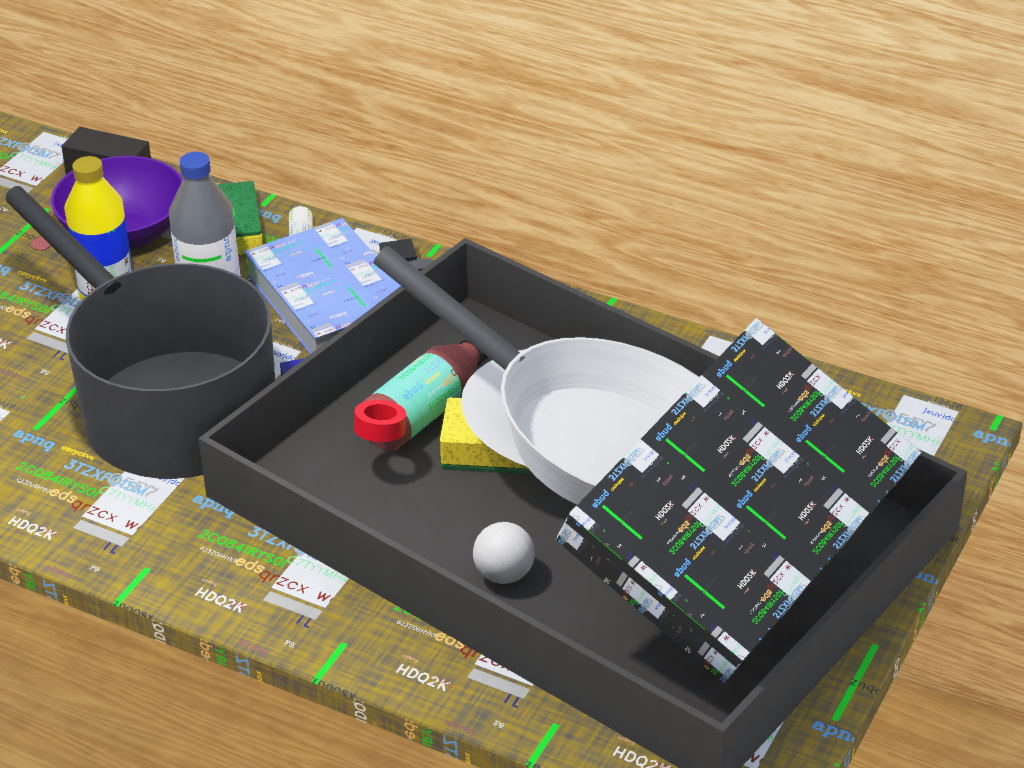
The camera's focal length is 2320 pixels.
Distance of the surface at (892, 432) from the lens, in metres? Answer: About 2.07 metres.
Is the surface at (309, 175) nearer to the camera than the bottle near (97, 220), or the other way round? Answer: The bottle near (97, 220).
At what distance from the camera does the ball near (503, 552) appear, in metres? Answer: About 2.10 metres.
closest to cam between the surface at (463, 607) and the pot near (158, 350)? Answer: The surface at (463, 607).
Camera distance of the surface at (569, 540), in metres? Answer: About 2.00 metres.
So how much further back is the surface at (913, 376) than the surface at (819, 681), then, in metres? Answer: About 0.76 metres.
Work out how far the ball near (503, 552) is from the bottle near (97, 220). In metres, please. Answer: About 0.60 metres.
